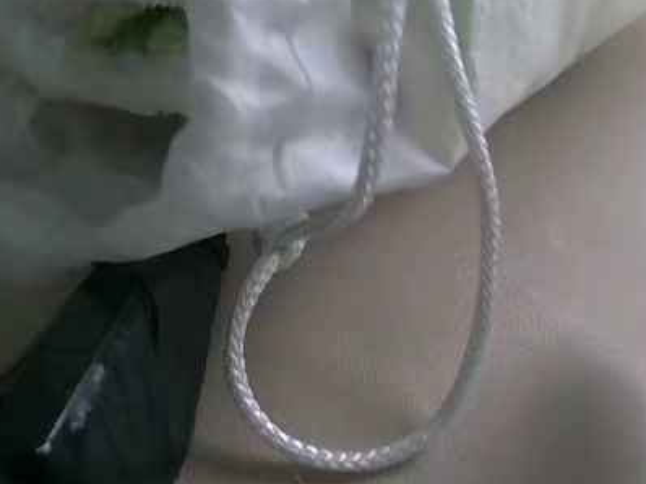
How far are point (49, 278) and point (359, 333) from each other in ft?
0.150

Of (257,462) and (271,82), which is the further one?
(257,462)

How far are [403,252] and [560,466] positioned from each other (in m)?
0.042

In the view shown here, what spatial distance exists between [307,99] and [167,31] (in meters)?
0.019

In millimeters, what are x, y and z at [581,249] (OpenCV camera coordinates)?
(48, 1, 116)

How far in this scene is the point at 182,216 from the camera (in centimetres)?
6.6

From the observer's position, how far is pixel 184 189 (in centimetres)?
6.4

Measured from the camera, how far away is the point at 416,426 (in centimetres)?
9.4

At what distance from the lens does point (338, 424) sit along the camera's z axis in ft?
0.304

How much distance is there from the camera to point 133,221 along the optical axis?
0.232ft

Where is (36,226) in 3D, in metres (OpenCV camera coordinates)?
(-0.032, -0.002, 0.075)

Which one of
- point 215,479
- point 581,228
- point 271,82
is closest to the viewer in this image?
point 271,82

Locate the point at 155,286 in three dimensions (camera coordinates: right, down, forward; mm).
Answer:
(-18, 5, 70)

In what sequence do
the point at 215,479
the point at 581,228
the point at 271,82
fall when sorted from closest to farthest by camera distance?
the point at 271,82 → the point at 215,479 → the point at 581,228

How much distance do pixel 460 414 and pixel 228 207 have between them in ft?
0.168

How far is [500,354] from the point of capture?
0.333 ft

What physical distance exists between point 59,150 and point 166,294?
0.079ft

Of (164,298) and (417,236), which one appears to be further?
(417,236)

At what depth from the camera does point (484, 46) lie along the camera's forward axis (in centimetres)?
8.6

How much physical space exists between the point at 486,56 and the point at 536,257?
42 mm

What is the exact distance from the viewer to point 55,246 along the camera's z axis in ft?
0.245

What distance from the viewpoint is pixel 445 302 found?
0.107m
